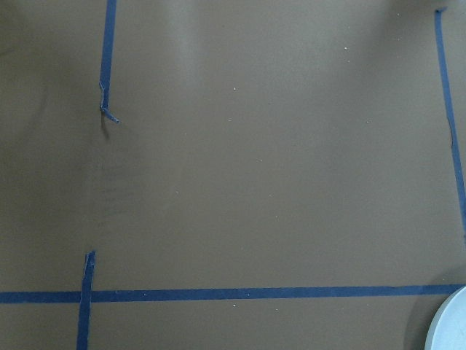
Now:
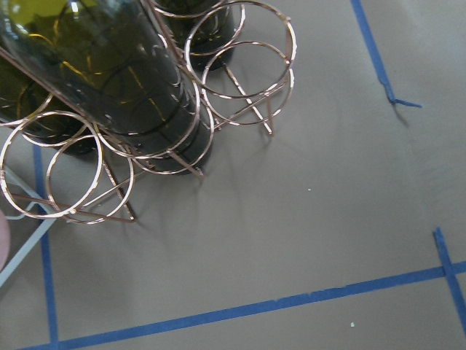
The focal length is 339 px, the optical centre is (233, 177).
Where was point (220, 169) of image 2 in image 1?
out of view
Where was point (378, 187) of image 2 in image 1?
[48, 194]
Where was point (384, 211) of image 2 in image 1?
[44, 221]
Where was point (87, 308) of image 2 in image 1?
out of view
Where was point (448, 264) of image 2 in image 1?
[87, 290]
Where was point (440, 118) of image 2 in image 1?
[142, 141]
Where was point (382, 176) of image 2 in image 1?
[58, 183]
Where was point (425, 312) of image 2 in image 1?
[43, 337]
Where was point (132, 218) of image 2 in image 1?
out of view
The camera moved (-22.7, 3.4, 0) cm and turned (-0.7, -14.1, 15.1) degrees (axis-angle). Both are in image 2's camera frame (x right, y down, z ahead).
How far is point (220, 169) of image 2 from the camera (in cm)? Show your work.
Match in image 1: out of view, so can't triangulate
Estimated depth: about 36.7 cm
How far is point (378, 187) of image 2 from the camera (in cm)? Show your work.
Match in image 1: (48, 194)
Lens distortion: small
Corrected for the turn = (48, 194) rotated by (0.7, 14.1, -15.1) degrees = (153, 221)
Shift in x = 153 - 378 = -225 px
Pixels from centre = 153 - 233 = -80 px
Depth = (focal length * move right - pixels from centre * move ahead) / shift = (339 * (-22.7) - (-80) * 0) / (-225) = (-7695.3 - 0) / (-225) = -7695.3 / (-225) = 34.2 cm
